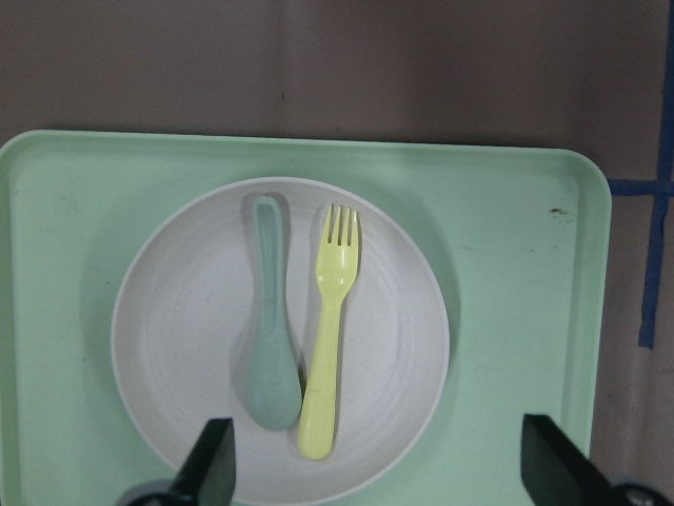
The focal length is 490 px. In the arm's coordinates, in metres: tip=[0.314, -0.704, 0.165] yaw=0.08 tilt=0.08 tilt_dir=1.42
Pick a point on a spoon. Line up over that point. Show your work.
Spoon: at (272, 387)
Going straight down, the gripper lands at: (356, 338)
Error right in the picture ≈ -0.055 m
Error up in the picture ≈ -0.030 m
Picture right, in the arm's axes = (cos(yaw), sin(yaw)) = (cos(0.08), sin(0.08)) = (0.997, 0.080)
Picture up, in the arm's axes = (-sin(yaw), cos(yaw)) = (-0.080, 0.997)
Move = error right * picture right + error up * picture up = -0.055 * (0.997, 0.080) + (-0.030) * (-0.080, 0.997) = (-0.052, -0.034) m
Goal = tip + move = (0.314, -0.704) + (-0.052, -0.034) = (0.262, -0.738) m
Distance to move = sqrt((-0.052)^2 + (-0.034)^2) = 0.062 m
Lined up already (within 0.02 m)? 0.062 >= 0.02, so no
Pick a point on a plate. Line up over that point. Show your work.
Plate: at (183, 318)
Going straight down, the gripper lands at: (356, 338)
Error right in the picture ≈ -0.109 m
Error up in the picture ≈ 0.016 m
Picture right, in the arm's axes = (cos(yaw), sin(yaw)) = (cos(0.08), sin(0.08)) = (0.997, 0.080)
Picture up, in the arm's axes = (-sin(yaw), cos(yaw)) = (-0.080, 0.997)
Move = error right * picture right + error up * picture up = -0.109 * (0.997, 0.080) + 0.016 * (-0.080, 0.997) = (-0.110, 0.007) m
Goal = tip + move = (0.314, -0.704) + (-0.110, 0.007) = (0.204, -0.697) m
Distance to move = sqrt((-0.110)^2 + 0.007^2) = 0.110 m
Lined up already (within 0.02 m)? 0.110 >= 0.02, so no
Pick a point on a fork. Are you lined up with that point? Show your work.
Fork: at (338, 258)
Going straight down, the gripper lands at: (356, 338)
Error right in the picture ≈ -0.011 m
Error up in the picture ≈ 0.052 m
Picture right, in the arm's axes = (cos(yaw), sin(yaw)) = (cos(0.08), sin(0.08)) = (0.997, 0.080)
Picture up, in the arm's axes = (-sin(yaw), cos(yaw)) = (-0.080, 0.997)
Move = error right * picture right + error up * picture up = -0.011 * (0.997, 0.080) + 0.052 * (-0.080, 0.997) = (-0.015, 0.051) m
Goal = tip + move = (0.314, -0.704) + (-0.015, 0.051) = (0.299, -0.653) m
Distance to move = sqrt((-0.015)^2 + 0.051^2) = 0.053 m
Lined up (within 0.02 m)? 0.053 >= 0.02, so no
